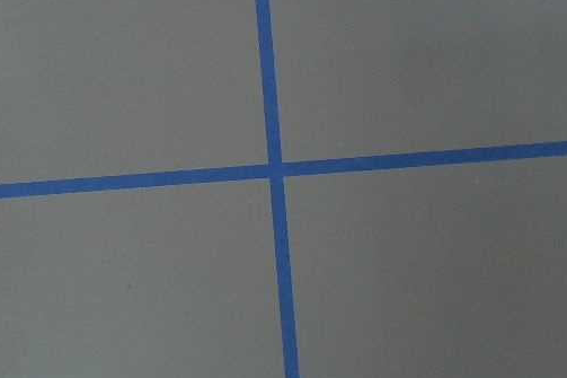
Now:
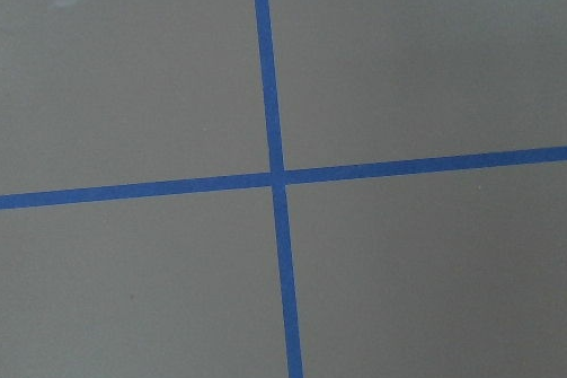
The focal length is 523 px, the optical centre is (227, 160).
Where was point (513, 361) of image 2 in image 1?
[507, 354]
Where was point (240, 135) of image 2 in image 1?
[239, 127]
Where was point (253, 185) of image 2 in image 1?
[251, 177]
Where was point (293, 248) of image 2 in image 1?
[290, 240]
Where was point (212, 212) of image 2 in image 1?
[210, 203]
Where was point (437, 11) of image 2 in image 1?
[437, 5]
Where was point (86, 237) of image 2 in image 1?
[84, 227]
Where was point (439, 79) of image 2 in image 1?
[437, 73]
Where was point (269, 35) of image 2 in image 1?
[269, 27]
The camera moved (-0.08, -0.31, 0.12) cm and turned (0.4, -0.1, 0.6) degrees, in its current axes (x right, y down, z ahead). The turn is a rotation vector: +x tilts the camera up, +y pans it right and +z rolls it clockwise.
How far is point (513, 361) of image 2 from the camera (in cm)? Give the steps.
Same point in image 1: (507, 354)
Lens distortion: small
Corrected for the turn = (507, 354) rotated by (-0.4, 0.1, -0.6) degrees = (511, 355)
Parallax in y = 355 - 361 = -6 px, too small to triangulate
Estimated depth: about 36.5 cm
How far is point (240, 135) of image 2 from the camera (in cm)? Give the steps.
Same point in image 1: (239, 127)
Lens distortion: small
Corrected for the turn = (239, 127) rotated by (-0.4, 0.1, -0.6) degrees = (240, 131)
Parallax in y = 131 - 135 = -4 px, too small to triangulate
Estimated depth: about 37.7 cm
